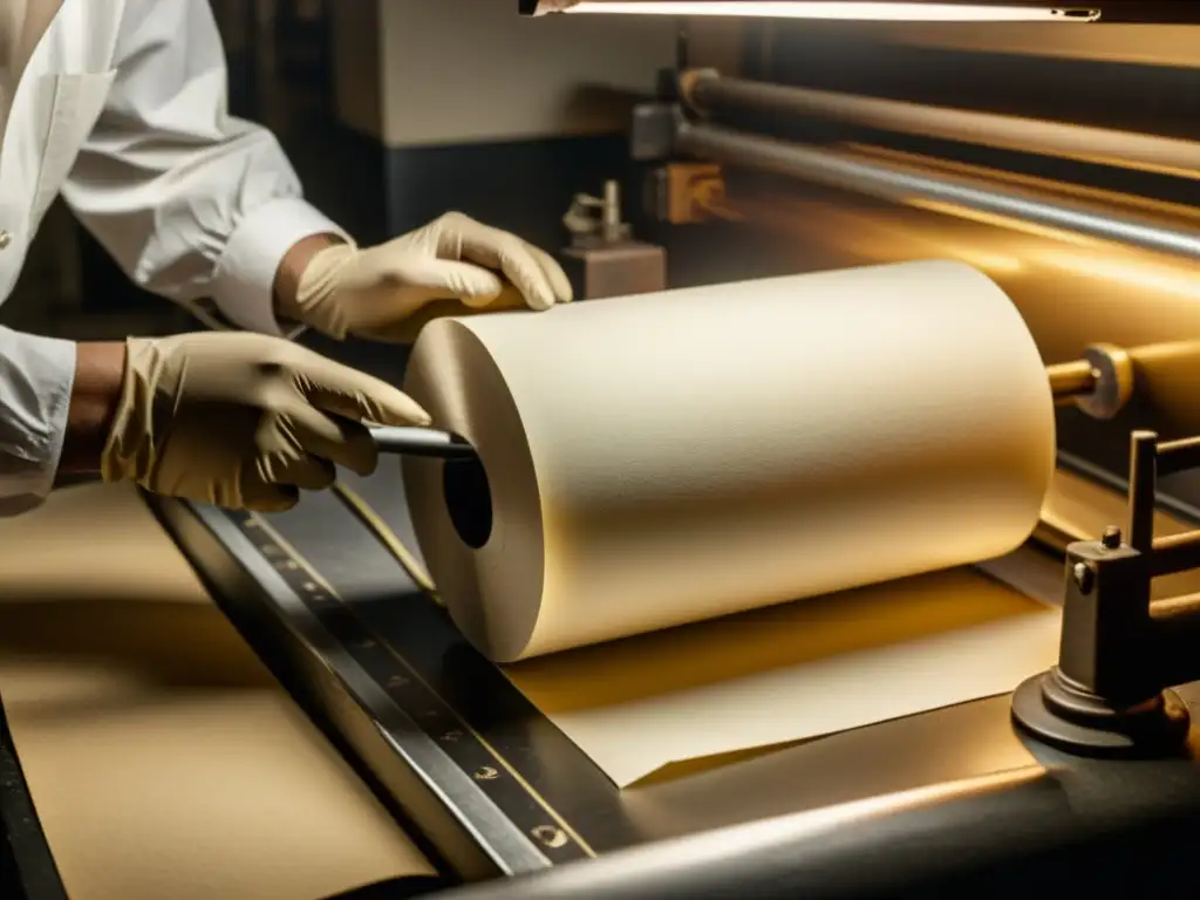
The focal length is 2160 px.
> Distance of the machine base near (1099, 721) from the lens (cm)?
Roughly 111.2 centimetres.
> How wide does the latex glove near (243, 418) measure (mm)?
roughly 106 millimetres
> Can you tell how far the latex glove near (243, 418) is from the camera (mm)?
The latex glove near (243, 418) sits about 1313 millimetres away.
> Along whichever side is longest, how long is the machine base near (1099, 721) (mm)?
About 91 millimetres.
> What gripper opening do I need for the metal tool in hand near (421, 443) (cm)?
I'd say 1.6 centimetres.
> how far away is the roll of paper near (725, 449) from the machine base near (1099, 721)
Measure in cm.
Close to 26.3 centimetres.
